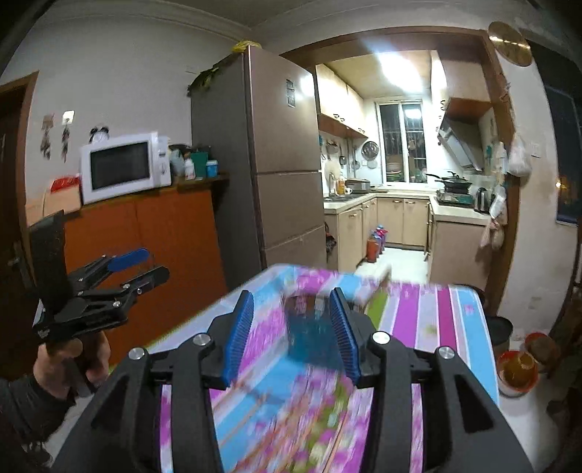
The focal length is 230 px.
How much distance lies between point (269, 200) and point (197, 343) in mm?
1020

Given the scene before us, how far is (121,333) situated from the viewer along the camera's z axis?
27.73 inches

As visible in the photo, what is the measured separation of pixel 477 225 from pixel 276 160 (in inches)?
56.89

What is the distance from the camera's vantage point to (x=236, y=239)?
46.70 inches

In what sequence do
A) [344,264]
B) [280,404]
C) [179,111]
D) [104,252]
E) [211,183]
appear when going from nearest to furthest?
[280,404], [104,252], [211,183], [179,111], [344,264]

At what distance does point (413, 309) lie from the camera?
52.8 centimetres

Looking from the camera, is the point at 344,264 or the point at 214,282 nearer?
the point at 214,282

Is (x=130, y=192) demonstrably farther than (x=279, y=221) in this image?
No

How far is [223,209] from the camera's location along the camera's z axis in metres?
1.199

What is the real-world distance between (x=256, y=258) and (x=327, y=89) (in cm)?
191.3

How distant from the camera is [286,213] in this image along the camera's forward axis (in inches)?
45.65

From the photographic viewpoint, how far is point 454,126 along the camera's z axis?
1.524m

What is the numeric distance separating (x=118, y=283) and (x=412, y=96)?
3971mm

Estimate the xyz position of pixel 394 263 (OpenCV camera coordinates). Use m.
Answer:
(1.286, 0.329, 2.588)

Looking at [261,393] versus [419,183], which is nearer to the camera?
[261,393]

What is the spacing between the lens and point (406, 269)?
7.852 feet

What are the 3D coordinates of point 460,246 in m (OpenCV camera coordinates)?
(1.244, 0.065, 1.313)

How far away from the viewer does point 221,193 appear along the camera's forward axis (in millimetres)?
1187

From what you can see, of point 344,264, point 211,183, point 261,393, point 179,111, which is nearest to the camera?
point 261,393

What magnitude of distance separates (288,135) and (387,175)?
2773mm

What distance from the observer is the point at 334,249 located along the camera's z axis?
6.399 ft

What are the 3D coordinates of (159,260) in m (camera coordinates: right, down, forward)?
(-0.584, 0.105, 0.875)

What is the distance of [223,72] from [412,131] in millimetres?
3101
